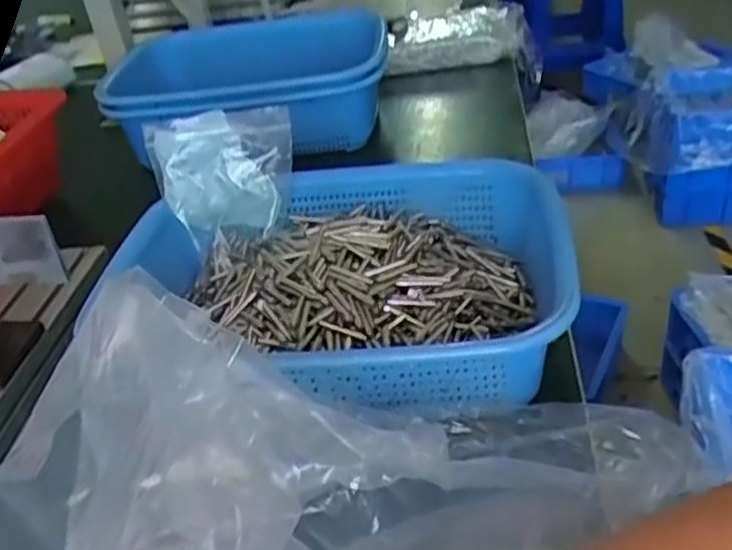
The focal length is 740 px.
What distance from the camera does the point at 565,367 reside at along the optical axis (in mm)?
439

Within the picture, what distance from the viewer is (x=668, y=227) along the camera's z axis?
7.062 ft

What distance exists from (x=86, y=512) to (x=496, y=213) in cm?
34.4

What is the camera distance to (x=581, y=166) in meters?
2.344

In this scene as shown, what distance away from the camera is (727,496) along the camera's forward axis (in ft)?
1.008

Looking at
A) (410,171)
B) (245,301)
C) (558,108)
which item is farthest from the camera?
(558,108)

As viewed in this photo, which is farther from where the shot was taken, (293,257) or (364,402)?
(293,257)

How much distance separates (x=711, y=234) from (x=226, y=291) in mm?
1892

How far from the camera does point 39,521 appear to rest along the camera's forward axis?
280 millimetres

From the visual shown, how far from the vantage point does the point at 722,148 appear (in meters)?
1.869

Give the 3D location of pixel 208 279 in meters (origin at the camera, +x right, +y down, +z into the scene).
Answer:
(-0.116, 0.003, 0.544)

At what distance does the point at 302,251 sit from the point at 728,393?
825mm

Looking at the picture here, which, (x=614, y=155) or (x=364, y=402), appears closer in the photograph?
(x=364, y=402)

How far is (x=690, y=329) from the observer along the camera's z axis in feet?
4.520

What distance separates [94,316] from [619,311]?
55.54 inches

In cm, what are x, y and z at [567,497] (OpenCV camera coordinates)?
(8.9, 9.8, 32.5)

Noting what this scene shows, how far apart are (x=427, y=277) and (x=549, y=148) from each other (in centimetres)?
234.5

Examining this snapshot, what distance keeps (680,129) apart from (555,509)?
1.903 meters

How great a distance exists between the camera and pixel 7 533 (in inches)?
10.71

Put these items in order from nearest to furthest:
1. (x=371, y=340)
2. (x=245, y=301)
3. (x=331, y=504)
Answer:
(x=331, y=504), (x=371, y=340), (x=245, y=301)

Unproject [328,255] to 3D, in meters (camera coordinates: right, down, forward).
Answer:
(-0.024, -0.013, 0.480)

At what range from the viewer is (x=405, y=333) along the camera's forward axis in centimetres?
44.1

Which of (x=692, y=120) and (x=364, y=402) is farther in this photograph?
(x=692, y=120)
